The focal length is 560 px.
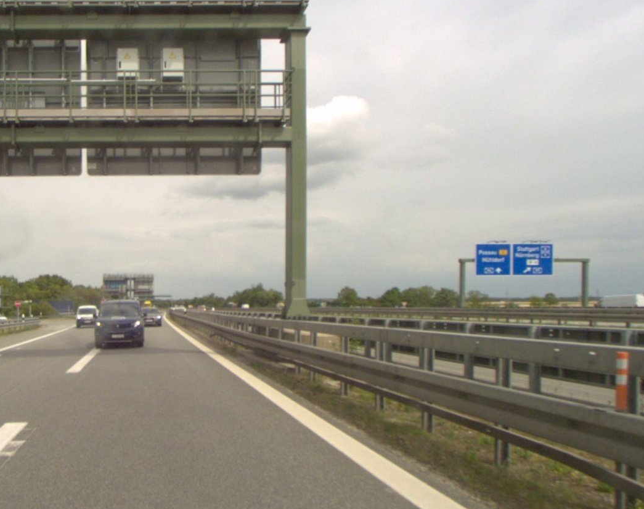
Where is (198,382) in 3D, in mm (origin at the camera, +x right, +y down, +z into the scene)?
(-2534, 2636, 11298)

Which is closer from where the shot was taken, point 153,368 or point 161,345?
point 153,368

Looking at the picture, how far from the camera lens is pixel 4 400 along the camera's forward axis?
873 cm

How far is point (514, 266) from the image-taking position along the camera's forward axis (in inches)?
3219

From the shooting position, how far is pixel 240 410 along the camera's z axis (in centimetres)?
846

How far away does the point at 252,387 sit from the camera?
1111 centimetres

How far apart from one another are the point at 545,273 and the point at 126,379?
255 feet

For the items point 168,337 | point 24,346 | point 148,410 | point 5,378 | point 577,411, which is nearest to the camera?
point 148,410

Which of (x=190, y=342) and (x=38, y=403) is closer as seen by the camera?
(x=38, y=403)

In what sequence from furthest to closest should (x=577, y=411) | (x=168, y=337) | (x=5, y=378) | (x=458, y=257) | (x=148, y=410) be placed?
(x=458, y=257) → (x=168, y=337) → (x=5, y=378) → (x=577, y=411) → (x=148, y=410)

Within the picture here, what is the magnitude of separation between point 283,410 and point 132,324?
1212 cm

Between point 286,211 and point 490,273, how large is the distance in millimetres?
68547

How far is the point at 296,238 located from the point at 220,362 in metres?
3.88

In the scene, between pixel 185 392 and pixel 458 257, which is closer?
pixel 185 392

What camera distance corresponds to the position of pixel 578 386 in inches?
186

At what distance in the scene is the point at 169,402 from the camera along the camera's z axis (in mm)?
8876

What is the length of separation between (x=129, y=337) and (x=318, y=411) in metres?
12.3

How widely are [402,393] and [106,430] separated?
3.67m

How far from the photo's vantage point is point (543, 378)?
520 centimetres

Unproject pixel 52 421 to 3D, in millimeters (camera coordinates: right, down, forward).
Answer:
(-3767, 2362, 7129)

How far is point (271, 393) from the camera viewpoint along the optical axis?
10002 mm

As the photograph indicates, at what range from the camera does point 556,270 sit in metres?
83.0

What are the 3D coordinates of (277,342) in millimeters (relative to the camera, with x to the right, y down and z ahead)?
(-1111, 2078, 13537)
